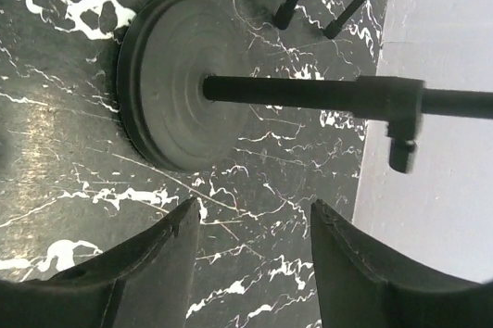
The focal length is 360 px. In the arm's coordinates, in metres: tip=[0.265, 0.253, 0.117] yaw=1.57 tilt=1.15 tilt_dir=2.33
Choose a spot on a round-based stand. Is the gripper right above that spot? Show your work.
Round-based stand: at (181, 41)
Where the gripper would land: (99, 175)
Gap right in the picture ≈ 0.047 m
Gap up in the picture ≈ 0.076 m
Picture right, in the arm's axes = (cos(yaw), sin(yaw)) = (cos(1.57), sin(1.57)) = (0.001, 1.000)
Picture up, in the arm's axes = (-sin(yaw), cos(yaw)) = (-1.000, 0.001)
Move = gap right × picture right + gap up × picture up = 0.047 × (0.001, 1.000) + 0.076 × (-1.000, 0.001) = (-0.076, 0.047) m
Goal = tip + move = (0.265, 0.253) + (-0.076, 0.047) = (0.189, 0.300) m
Distance to move = √((-0.076)² + 0.047²) = 0.089 m
Lined up (within 0.02 m)? 0.089 ≥ 0.02, so no
